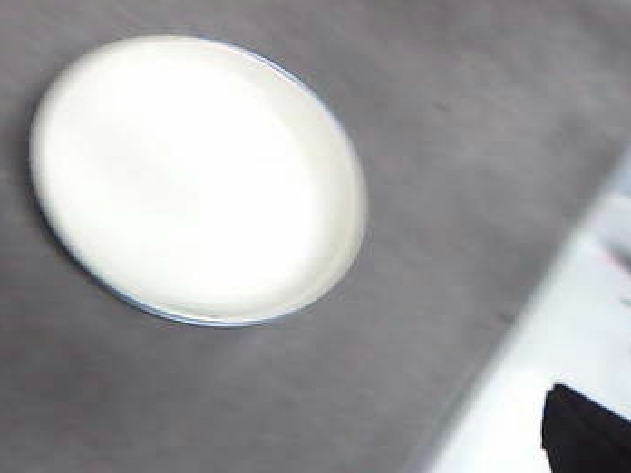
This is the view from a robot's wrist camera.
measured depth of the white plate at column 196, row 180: 51.7cm
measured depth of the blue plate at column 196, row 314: 47.7cm
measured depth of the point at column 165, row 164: 51.5cm
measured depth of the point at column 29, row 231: 47.9cm
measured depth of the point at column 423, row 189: 58.4cm
